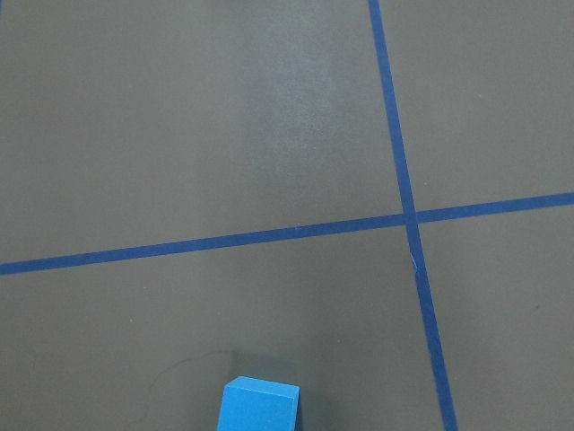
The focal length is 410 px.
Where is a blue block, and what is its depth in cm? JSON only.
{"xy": [259, 407], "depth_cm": 24.1}
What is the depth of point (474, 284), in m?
0.310
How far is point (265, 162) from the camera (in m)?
0.346
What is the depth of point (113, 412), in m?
0.300
